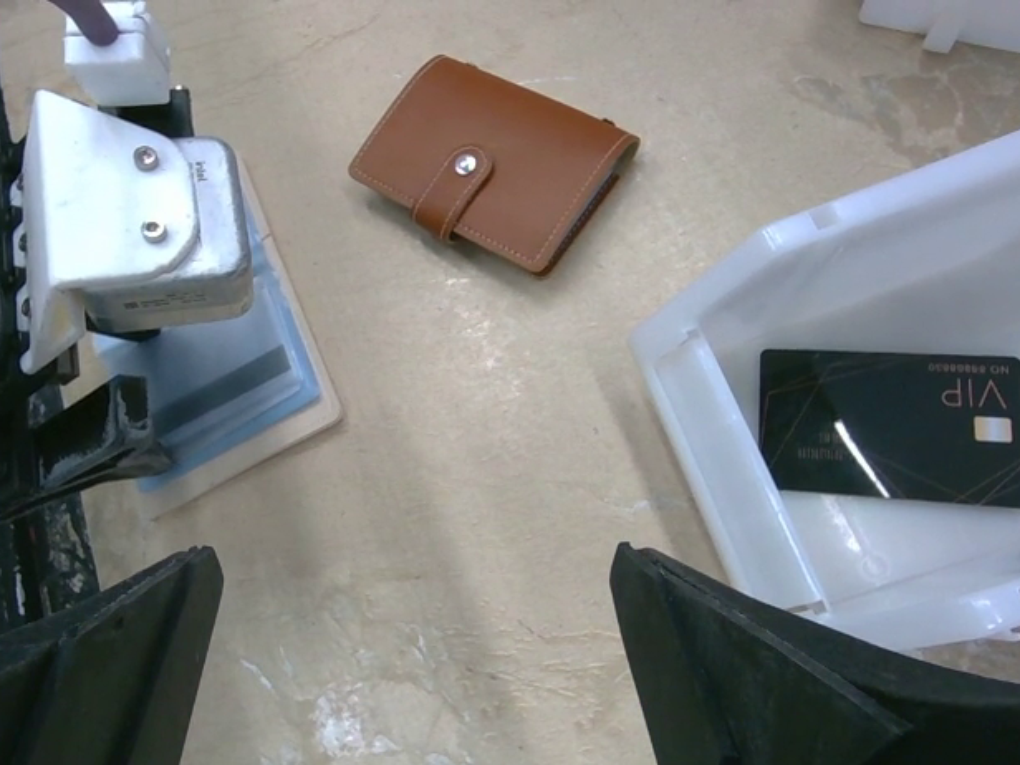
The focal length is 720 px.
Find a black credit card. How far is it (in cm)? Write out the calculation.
Position in the image: (896, 426)
Edge pixels: (894, 497), (898, 354)
Apparent span = √((898 - 894)² + (497 - 354)²) = 143 px
Real span ≈ 5.2 cm
Depth = focal length × real span / apparent span = 720 × 5.2 / 143 = 26.2 cm
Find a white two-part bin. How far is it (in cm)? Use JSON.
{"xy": [951, 264], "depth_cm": 25.9}
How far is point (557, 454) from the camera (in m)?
0.286
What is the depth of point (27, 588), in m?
0.326
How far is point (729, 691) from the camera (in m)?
0.093
